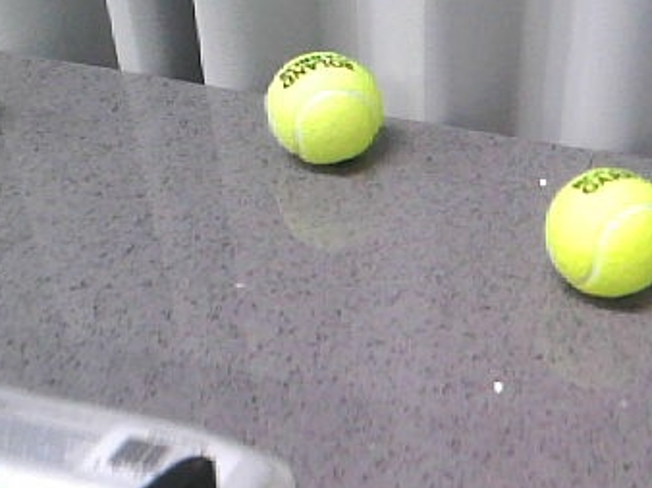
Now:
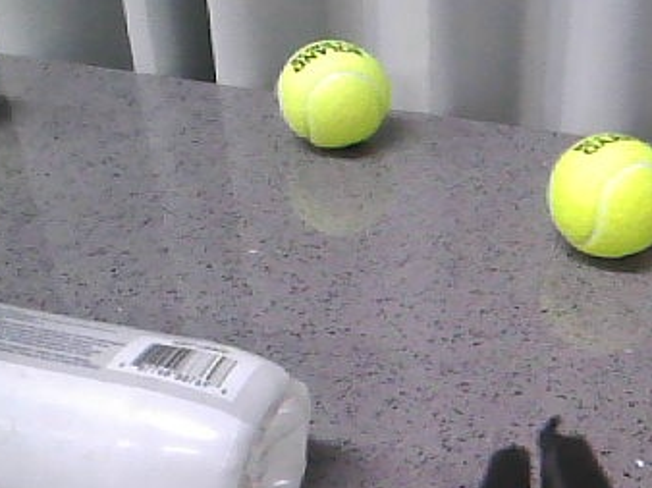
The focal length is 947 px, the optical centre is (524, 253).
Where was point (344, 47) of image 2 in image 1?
[334, 61]
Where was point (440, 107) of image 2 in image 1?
[436, 114]
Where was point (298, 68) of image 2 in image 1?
[286, 84]
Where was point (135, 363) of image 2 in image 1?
[111, 461]
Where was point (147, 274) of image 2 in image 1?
[130, 312]
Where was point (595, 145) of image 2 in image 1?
[594, 183]
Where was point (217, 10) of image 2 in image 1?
[204, 9]
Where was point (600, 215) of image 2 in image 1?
[598, 258]
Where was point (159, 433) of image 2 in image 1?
out of view
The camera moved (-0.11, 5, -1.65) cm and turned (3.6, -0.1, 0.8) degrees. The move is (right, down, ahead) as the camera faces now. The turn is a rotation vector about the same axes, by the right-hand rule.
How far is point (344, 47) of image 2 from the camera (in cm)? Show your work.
Same point in image 1: (334, 61)
Lens distortion: small
With the camera's turn undone = (334, 61) rotated by (-3.6, 0.1, -0.8) degrees = (335, 125)
Shift in y = 125 - 47 = 78 px
Pixels from centre = 125 - 253 = -128 px
Depth = (focal length × move down - pixels from centre × move ahead) / shift = (947 × 5 - (-128) × (-1.65)) / 78 = (4735 - 211.2) / 78 = 4523.8 / 78 = 58.0 cm
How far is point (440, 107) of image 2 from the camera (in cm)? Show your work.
Same point in image 1: (436, 114)
Lens distortion: small
With the camera's turn undone = (436, 114) rotated by (-3.6, 0.1, -0.8) degrees = (437, 176)
Shift in y = 176 - 107 = 69 px
Pixels from centre = 176 - 253 = -77 px
Depth = (focal length × move down - pixels from centre × move ahead) / shift = (947 × 5 - (-77) × (-1.65)) / 69 = (4735 - 127.05) / 69 = 4607.95 / 69 = 66.8 cm
